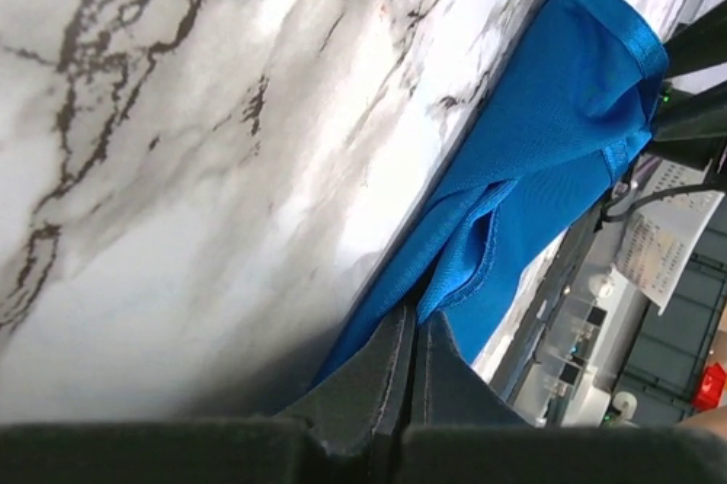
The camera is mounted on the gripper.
Tell me which way, left or right, the TCP should go for the cloth at pixel (x=560, y=130). Answer: right
By how much should the gripper move forward to bring its tips level with the cloth at pixel (x=560, y=130)? Answer: 4.1 cm
